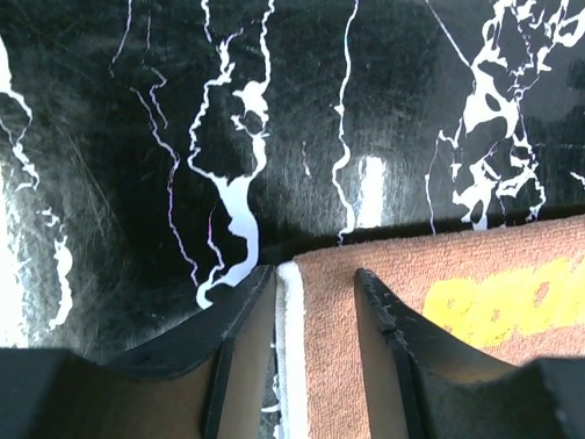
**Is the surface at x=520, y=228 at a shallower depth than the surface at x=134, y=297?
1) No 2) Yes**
1)

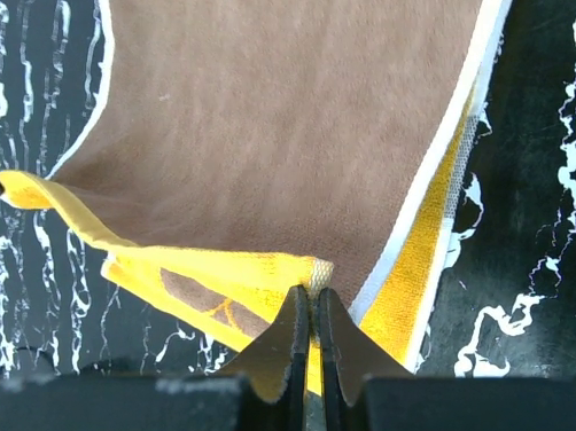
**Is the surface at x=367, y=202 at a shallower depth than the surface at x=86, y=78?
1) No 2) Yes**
2)

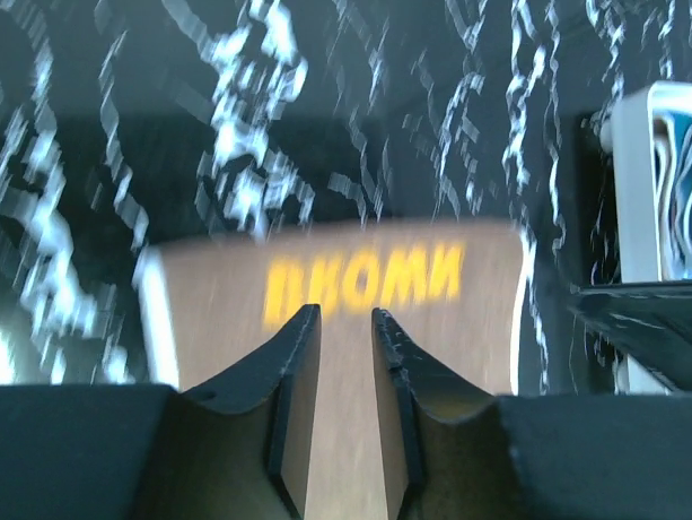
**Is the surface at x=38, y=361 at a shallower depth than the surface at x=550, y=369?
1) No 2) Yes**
2)

